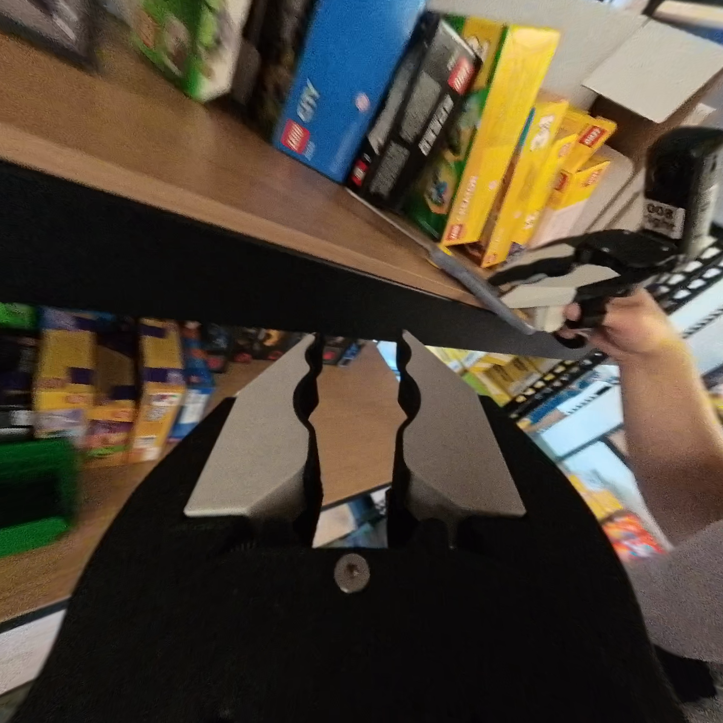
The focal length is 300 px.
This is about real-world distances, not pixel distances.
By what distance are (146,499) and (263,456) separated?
0.025m

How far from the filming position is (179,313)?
0.149m

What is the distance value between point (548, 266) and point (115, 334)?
588 millimetres

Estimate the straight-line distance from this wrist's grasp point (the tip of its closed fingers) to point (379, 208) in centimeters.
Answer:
23.8

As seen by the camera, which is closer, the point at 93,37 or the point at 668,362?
the point at 93,37

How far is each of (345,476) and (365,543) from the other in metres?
0.831

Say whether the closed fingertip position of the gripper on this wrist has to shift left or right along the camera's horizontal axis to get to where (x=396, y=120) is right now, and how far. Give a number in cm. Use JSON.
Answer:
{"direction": "right", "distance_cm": 3.2}

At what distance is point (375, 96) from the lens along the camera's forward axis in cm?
26.5

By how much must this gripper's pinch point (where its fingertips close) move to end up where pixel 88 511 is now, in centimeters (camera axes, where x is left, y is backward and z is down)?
(38.6, -27.7, 22.7)

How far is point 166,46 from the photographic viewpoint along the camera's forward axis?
0.230 m

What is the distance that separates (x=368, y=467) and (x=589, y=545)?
0.744m

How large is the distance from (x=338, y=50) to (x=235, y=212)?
209 millimetres

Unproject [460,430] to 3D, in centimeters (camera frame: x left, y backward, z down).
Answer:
(-2.7, -8.2, 1.8)

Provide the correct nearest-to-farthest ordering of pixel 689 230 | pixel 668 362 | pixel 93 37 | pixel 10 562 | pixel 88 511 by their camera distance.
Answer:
pixel 93 37 → pixel 689 230 → pixel 668 362 → pixel 10 562 → pixel 88 511

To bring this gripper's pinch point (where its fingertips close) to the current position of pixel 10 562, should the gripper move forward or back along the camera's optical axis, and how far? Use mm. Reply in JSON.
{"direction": "forward", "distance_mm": 210}

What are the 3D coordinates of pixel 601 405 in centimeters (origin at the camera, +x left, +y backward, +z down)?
(-205.0, -259.5, 37.8)

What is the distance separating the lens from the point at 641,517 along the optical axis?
2212mm

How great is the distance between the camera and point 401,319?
0.241m

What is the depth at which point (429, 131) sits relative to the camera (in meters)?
0.289

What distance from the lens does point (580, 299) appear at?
25.8cm

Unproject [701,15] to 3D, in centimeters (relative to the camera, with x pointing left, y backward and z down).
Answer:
(-69.4, -61.9, -70.7)

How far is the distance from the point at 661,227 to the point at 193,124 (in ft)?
1.236

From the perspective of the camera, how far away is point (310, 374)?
0.104 meters

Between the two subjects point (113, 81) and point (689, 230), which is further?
point (689, 230)

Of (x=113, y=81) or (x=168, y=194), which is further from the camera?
(x=113, y=81)

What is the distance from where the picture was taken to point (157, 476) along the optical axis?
70 mm

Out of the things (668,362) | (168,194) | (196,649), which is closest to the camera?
(196,649)
